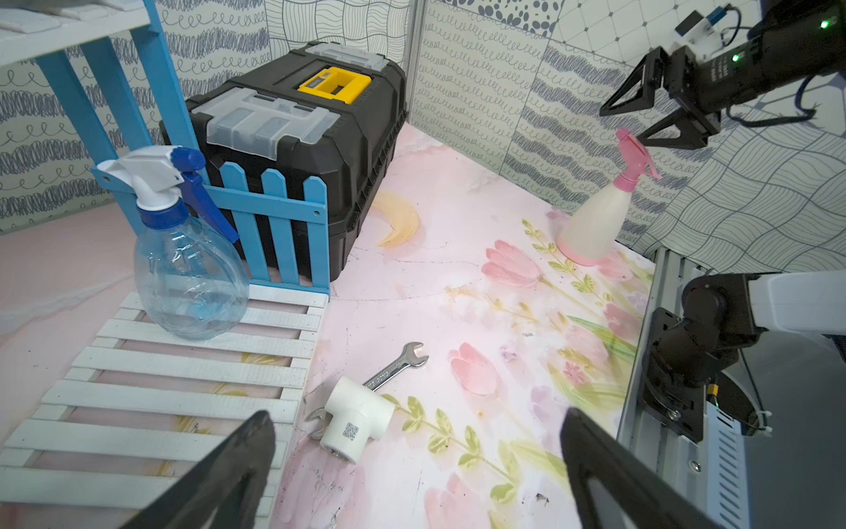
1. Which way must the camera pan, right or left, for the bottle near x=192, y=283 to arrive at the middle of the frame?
Left
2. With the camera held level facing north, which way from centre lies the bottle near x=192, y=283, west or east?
West
